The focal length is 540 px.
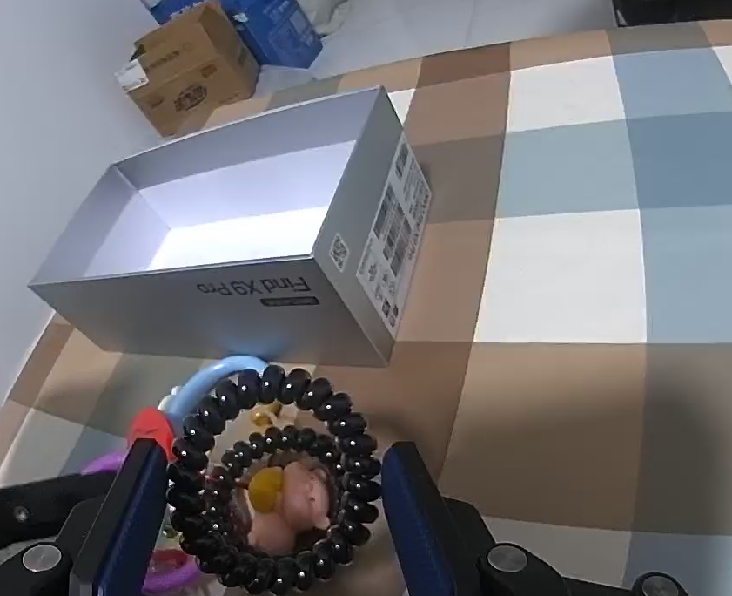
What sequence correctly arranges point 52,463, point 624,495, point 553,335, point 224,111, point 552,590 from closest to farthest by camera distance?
point 552,590 → point 624,495 → point 553,335 → point 52,463 → point 224,111

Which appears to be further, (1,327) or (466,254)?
(1,327)

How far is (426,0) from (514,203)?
1457 mm

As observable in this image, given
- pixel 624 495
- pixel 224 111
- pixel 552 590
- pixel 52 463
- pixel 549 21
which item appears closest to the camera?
pixel 552 590

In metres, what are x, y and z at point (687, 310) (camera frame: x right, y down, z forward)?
(0.112, 0.003, 0.162)

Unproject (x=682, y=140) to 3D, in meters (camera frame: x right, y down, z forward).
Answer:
(0.146, -0.070, 0.206)

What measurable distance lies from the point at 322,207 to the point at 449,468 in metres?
0.158

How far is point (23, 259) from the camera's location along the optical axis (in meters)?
0.952

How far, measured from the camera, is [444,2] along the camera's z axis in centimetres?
136.7

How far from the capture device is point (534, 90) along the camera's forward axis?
27.2 centimetres

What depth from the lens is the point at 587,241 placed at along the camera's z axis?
198 mm

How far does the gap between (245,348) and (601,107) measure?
0.208 metres

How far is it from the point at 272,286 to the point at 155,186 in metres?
0.168

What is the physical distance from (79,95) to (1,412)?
1.031 metres

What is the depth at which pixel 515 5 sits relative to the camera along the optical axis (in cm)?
120.8

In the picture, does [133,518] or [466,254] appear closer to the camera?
[133,518]

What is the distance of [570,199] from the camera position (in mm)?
215

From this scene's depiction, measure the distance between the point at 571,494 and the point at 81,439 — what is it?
0.757ft

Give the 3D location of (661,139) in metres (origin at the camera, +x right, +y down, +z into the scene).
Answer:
(0.138, -0.071, 0.212)

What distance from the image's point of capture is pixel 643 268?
18.0 centimetres

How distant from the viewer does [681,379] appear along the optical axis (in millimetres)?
150

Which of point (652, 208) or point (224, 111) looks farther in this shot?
point (224, 111)

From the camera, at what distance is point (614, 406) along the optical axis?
15.5 cm
